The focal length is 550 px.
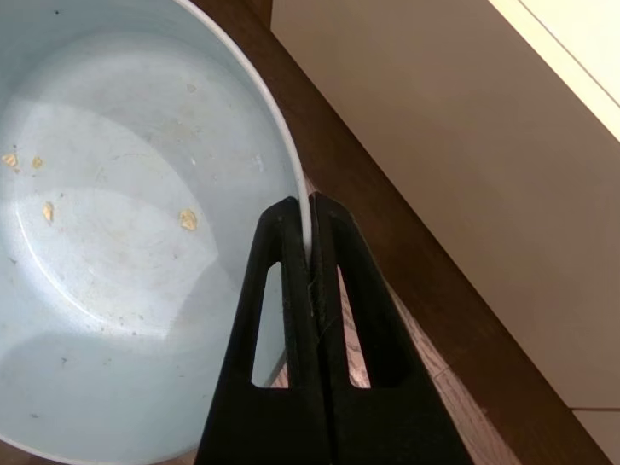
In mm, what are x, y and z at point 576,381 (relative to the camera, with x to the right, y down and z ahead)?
(269, 152, 581)

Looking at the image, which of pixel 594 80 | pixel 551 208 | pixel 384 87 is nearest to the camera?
pixel 594 80

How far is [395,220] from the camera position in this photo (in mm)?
782

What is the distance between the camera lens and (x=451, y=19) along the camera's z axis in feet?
1.421

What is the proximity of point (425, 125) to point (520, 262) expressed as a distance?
0.159m

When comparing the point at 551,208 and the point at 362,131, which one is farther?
the point at 362,131

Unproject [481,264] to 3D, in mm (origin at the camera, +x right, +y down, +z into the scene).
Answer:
(180, 34, 604)

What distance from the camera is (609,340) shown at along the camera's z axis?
1.626 feet

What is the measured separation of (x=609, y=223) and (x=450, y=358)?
36.1 centimetres

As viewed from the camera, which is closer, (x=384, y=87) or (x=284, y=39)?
(x=384, y=87)

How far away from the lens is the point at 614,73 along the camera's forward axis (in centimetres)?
38.6

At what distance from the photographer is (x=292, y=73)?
2.721ft

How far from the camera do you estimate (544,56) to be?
0.384m

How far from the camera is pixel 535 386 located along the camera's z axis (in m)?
0.737

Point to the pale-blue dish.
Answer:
(54, 208)

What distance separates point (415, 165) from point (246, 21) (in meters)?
0.417

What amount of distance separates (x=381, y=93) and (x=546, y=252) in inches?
8.79

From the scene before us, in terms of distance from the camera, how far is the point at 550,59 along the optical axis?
1.259ft
